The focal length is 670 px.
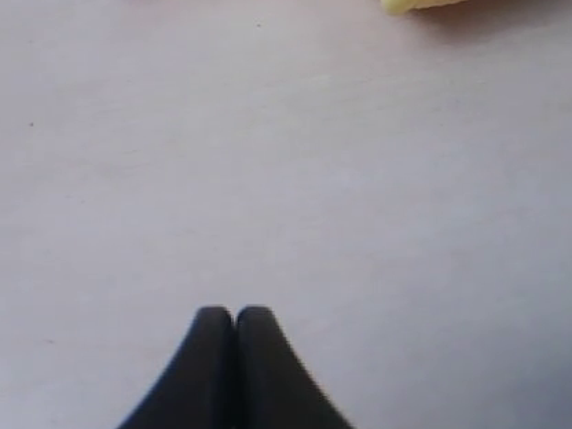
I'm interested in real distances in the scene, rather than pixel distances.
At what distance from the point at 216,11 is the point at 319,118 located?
70 millimetres

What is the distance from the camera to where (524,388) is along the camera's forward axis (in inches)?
8.72

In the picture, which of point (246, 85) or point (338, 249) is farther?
point (246, 85)

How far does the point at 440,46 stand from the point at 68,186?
0.519ft

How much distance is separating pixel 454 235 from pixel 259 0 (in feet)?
0.427

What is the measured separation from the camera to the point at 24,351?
22.5 cm

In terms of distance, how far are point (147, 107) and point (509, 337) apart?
6.10 inches

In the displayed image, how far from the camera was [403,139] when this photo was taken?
0.259 m

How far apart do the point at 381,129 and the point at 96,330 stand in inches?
5.03

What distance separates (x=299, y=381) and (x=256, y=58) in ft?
0.668

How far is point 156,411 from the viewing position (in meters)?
0.082

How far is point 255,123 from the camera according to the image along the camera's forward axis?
0.263 meters

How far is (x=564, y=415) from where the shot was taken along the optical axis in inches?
8.59

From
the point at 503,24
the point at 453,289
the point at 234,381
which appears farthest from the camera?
the point at 503,24

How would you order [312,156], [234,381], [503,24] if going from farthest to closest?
[503,24]
[312,156]
[234,381]

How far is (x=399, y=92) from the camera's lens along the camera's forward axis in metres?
0.268

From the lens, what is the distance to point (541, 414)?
0.218 meters

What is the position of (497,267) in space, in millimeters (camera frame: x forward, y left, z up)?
(238, -71, -17)

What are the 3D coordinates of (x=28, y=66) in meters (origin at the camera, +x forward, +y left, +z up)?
(0.274, 0.108, 0.062)

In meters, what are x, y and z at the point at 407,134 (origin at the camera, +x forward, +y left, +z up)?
(0.260, -0.046, 0.031)

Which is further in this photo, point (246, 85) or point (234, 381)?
point (246, 85)

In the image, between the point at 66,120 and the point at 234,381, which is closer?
the point at 234,381

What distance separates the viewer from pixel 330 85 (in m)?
0.269
